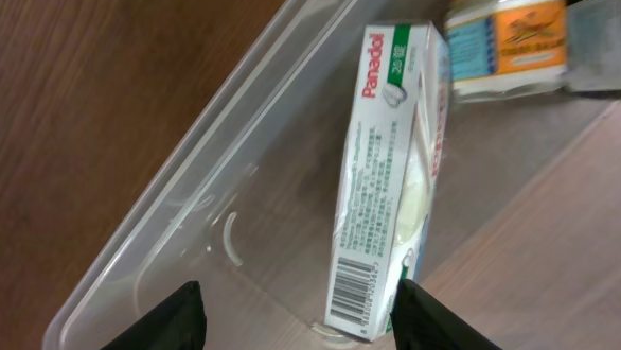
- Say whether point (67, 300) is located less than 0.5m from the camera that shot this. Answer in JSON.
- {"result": true}
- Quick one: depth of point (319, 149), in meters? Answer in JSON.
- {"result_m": 0.186}
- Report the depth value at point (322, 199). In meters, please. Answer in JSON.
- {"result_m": 0.191}
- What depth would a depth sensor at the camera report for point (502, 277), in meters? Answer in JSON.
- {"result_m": 0.189}
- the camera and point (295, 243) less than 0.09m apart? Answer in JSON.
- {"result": false}
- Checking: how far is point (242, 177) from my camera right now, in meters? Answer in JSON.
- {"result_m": 0.193}
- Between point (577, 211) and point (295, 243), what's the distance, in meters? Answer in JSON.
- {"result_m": 0.150}
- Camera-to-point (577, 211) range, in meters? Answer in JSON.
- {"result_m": 0.180}
